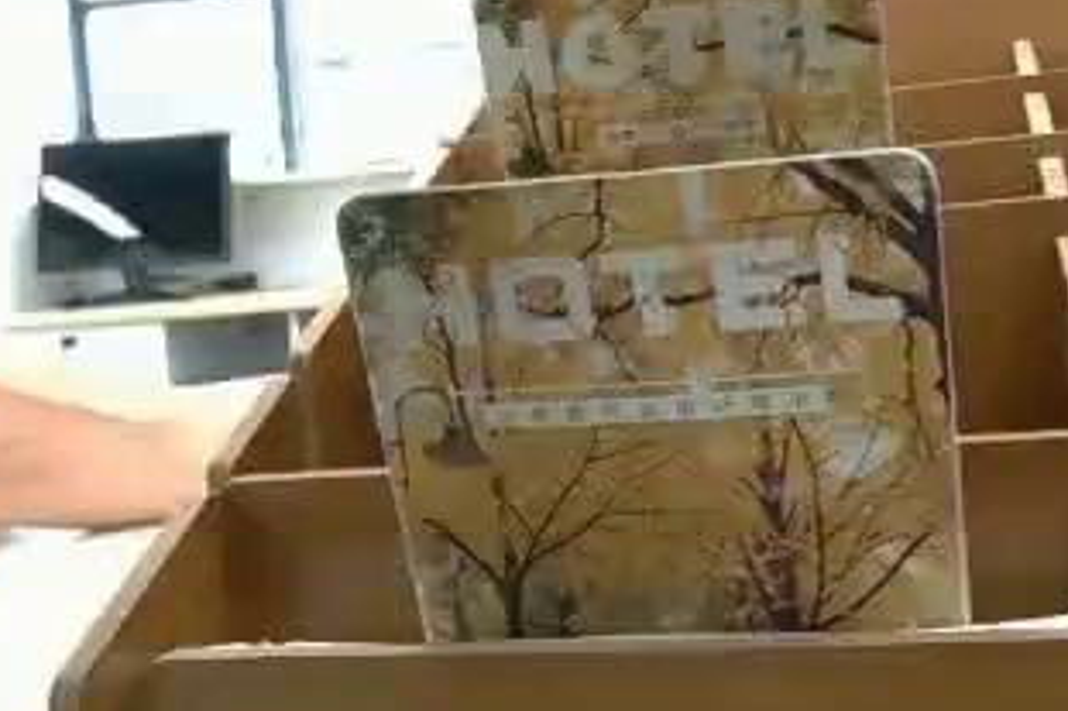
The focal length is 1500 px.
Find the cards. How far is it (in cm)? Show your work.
Location: (667, 396)
Opposite edges: (377, 425), (949, 385)
Span in pixels = √((949 - 377)² + (425 - 385)²) = 573 px
Actual span ≈ 5.0 cm
Distance from the camera = focal length · actual span / span in pixels = 1500 · 5.0 / 573 = 13.1 cm
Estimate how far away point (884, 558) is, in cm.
12.7
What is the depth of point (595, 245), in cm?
12.3
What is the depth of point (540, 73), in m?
0.18
